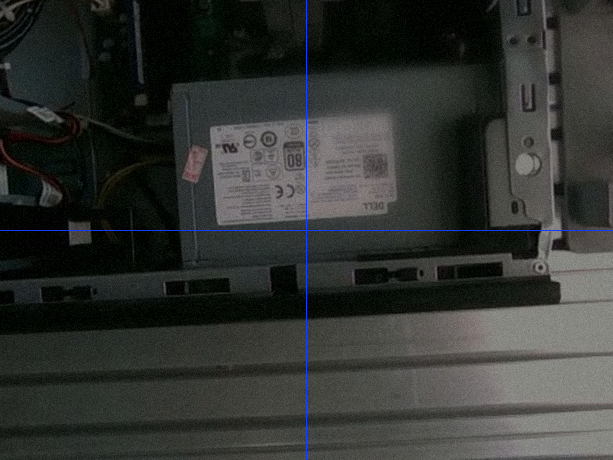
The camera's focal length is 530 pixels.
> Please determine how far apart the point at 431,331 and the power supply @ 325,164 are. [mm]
205
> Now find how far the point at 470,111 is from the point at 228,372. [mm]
263
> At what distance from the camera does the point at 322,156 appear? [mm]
224
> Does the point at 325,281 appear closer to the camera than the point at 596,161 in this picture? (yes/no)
Yes
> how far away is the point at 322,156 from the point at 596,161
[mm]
245
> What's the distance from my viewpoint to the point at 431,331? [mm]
381
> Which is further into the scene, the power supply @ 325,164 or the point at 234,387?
point at 234,387
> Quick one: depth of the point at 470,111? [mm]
220
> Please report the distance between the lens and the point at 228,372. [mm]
389
